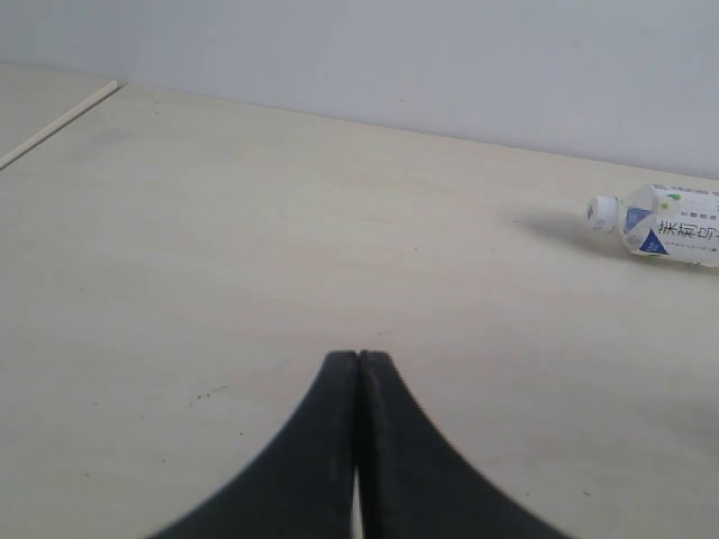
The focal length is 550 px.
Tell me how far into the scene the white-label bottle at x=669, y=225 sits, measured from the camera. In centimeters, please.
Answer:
Roughly 45.7 centimeters.
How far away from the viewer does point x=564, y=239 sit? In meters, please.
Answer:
Depth: 0.503 meters.
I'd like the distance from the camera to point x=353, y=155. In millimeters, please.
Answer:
Roughly 601 millimeters.
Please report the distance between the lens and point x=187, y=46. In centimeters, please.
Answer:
Somewhere near 65.3 centimeters.
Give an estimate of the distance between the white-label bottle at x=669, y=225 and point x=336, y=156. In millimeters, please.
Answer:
The distance is about 320 millimeters.
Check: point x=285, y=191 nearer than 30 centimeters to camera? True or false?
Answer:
false
